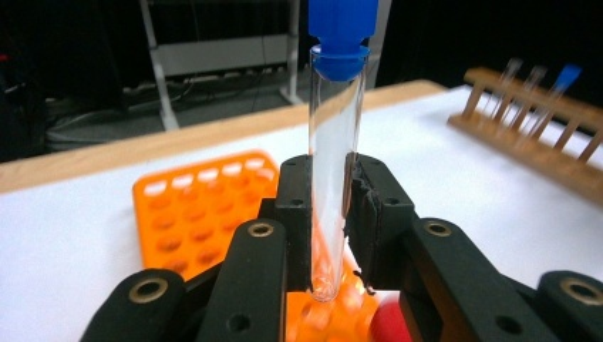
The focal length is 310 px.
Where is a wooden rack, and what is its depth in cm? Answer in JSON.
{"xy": [566, 167], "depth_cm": 38.4}
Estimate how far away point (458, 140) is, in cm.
45.2
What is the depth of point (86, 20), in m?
1.259
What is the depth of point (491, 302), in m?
0.050
